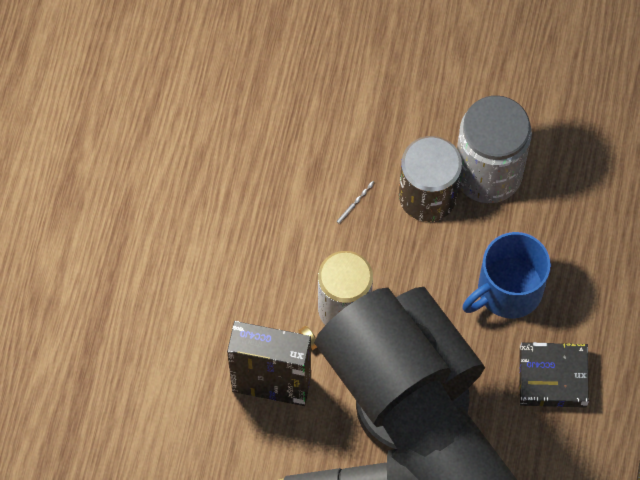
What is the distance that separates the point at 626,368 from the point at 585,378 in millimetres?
64

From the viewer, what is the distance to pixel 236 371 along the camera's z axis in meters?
2.616

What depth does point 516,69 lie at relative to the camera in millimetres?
2858

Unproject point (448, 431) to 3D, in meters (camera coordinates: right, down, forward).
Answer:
(0.140, 0.208, 2.391)

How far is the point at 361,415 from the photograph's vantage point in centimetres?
265.6

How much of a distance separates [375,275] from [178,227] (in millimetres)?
257

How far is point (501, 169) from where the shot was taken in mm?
2683

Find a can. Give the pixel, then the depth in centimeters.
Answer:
[429, 178], 268.3 centimeters

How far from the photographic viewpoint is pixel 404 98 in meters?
2.843

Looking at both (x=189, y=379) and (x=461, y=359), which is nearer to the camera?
(x=461, y=359)

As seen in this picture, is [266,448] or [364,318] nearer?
[364,318]

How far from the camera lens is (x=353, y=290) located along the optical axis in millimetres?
2619

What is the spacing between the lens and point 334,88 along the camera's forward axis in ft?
9.343

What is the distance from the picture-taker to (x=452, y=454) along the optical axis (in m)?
2.386

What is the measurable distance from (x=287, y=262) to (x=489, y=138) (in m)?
0.306

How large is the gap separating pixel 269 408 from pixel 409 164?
0.344 metres

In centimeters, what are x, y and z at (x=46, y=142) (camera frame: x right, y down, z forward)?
(-35.1, -12.5, 282.0)
